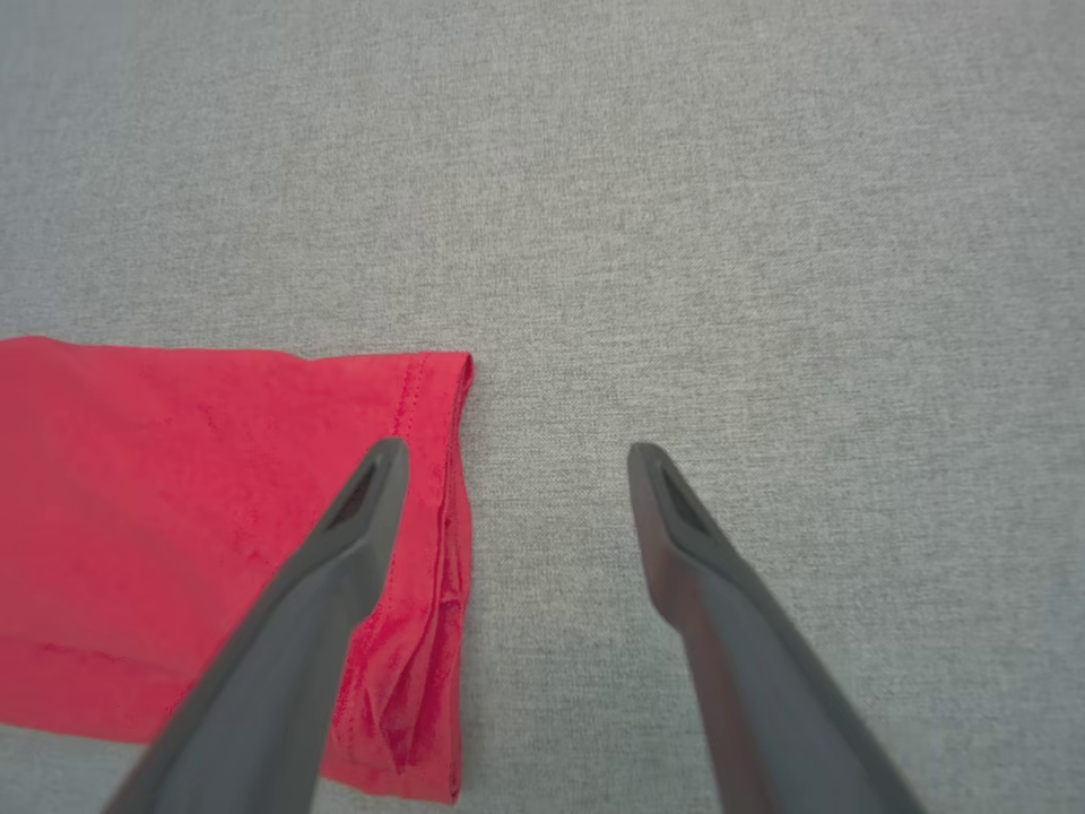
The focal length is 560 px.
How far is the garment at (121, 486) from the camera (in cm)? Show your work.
Actual size ≈ 12.9 cm
Endpoints: (112, 738), (126, 348)
Size in the image = √((126 − 112)² + (738 − 348)²) = 390 px
Distance from the camera = focal length × actual size / size in the image = 560 × 12.9 / 390 = 18.5 cm
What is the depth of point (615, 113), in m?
0.196
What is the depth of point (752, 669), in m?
0.064
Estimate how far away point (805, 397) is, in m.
0.160
